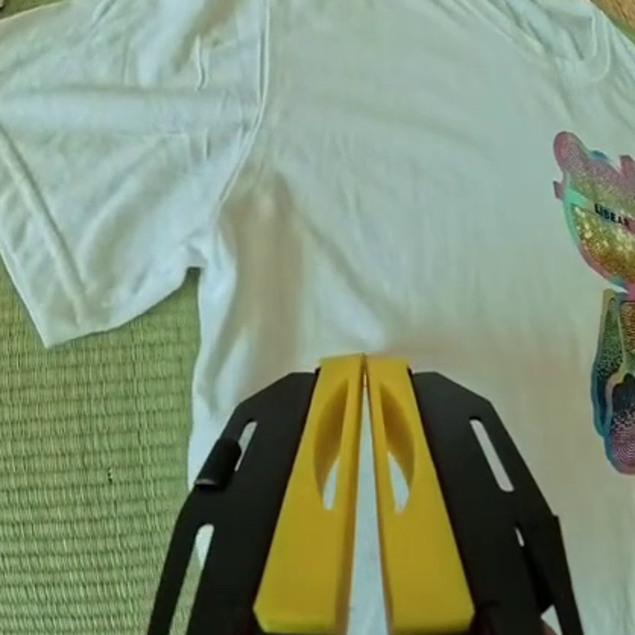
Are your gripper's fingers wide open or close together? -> They are close together, nearly touching at the tips.
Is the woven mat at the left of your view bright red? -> No, the woven mat is green.
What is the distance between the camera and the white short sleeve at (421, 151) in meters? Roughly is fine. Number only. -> 0.29
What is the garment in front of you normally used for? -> It is a T-shirt, normally worn on the upper body as clothing.
